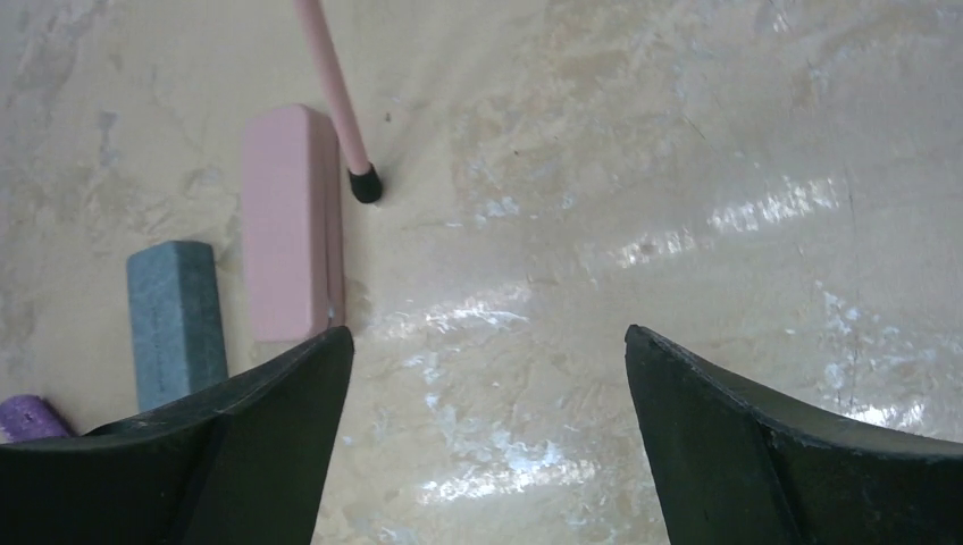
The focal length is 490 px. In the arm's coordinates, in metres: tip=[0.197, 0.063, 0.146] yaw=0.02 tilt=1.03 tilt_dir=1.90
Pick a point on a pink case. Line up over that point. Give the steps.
Pink case: pixel (292, 170)
Where the gripper would land: (600, 358)
Error right in the picture ≈ -0.194 m
Error up in the picture ≈ 0.125 m
Picture right, in the arm's axes = (cos(yaw), sin(yaw)) = (cos(0.02), sin(0.02)) = (1.000, 0.020)
Picture up, in the arm's axes = (-sin(yaw), cos(yaw)) = (-0.020, 1.000)
Move = error right × picture right + error up × picture up = -0.194 × (1.000, 0.020) + 0.125 × (-0.020, 1.000) = (-0.197, 0.121) m
Target = tip + move = (0.197, 0.063) + (-0.197, 0.121) = (0.000, 0.184) m
Length of the move = √((-0.197)² + 0.121²) = 0.231 m
Lined up already (within 0.02 m)? 0.231 ≥ 0.02, so no
